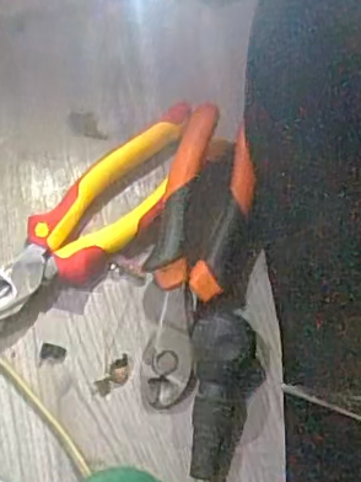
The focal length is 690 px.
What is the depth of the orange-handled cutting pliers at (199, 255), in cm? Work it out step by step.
Edges: (241, 126), (164, 409)
True span across the line of sight ~ 17.7 cm
Span in pixels = sqrt((241 - 164)**2 + (409 - 126)**2) = 293 px
Distance = focal length * true span / span in pixels = 690 * 17.7 / 293 = 41.7 cm
